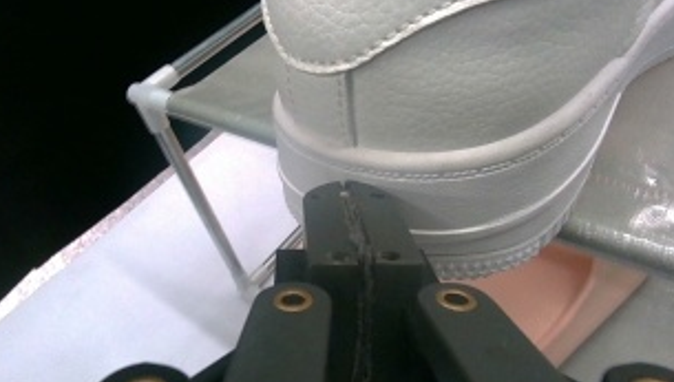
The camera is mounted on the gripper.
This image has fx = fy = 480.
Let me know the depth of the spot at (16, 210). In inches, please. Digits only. 43.3
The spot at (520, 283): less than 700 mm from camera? Yep.
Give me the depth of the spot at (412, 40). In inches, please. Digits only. 3.4
